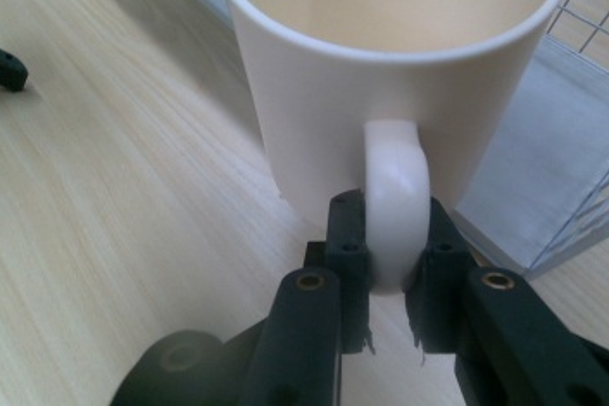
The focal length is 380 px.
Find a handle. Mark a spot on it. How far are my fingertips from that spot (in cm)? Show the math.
Where the fingertips would meet: at (377, 220), depth ≈ 11.2 cm
Handle: at (397, 199), depth ≈ 7.2 cm
Forward = object depth - fingertip depth = 7.2 - 11.2 = -4.0 cm
Right of the fingertips ≈ 0.1 cm
Down from the fingertips ≈ -0.6 cm
Distance = √(forward² + right² + down²) = √((-4.0)² + 0.1² + (-0.6)²) = 4.0 cm
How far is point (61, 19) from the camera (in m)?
0.264
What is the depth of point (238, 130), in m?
0.227
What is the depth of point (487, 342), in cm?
6.2
